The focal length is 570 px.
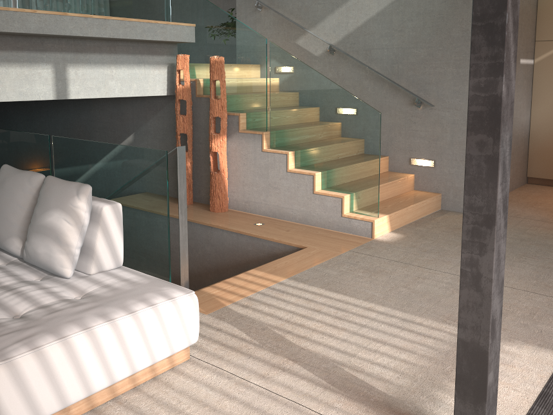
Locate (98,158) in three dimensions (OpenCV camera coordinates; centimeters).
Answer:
(-124, -35, 399)

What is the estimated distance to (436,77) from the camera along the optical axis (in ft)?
19.2

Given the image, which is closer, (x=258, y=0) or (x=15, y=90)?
(x=15, y=90)

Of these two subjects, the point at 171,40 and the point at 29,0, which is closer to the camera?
the point at 29,0

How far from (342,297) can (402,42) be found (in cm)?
339

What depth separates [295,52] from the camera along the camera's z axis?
6963 millimetres

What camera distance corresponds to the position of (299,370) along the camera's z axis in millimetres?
2906

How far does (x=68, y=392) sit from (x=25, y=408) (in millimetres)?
177

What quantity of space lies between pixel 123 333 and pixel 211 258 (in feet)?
10.1

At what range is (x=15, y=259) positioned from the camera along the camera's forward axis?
11.2 ft

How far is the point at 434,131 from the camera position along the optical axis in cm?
599

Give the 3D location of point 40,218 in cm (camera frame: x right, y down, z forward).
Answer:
(-128, 6, 315)

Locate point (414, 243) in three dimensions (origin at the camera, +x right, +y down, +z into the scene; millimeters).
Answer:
(1192, 311, 4914)

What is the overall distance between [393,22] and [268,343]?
418 cm

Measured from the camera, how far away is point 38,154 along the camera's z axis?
4.51 meters

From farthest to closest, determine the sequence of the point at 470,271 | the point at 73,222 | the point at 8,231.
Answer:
the point at 8,231 > the point at 73,222 > the point at 470,271

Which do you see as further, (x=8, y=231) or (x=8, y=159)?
(x=8, y=159)

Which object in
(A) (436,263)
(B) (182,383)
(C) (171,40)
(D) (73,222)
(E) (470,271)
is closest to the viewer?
(E) (470,271)

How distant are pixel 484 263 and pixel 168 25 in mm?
4649

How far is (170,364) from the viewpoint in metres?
2.90

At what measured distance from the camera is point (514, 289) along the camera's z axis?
3.89m

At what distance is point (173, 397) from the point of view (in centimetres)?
269

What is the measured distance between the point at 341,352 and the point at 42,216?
1.76 m
